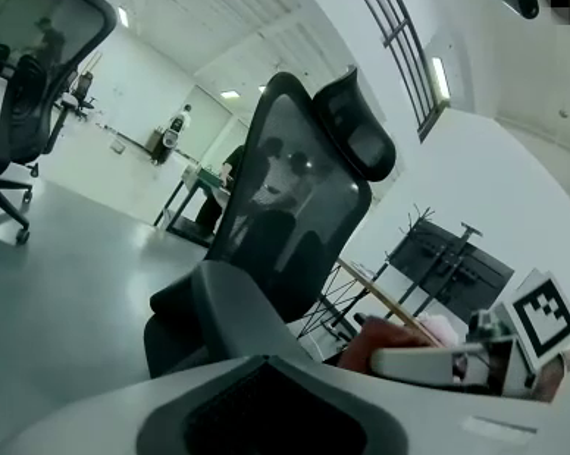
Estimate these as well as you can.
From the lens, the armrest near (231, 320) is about 15 cm away.
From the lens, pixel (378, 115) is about 247 cm away.
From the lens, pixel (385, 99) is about 227 cm away.
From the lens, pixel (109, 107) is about 437 cm away.
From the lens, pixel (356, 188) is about 67 cm away.
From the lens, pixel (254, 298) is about 21 cm away.
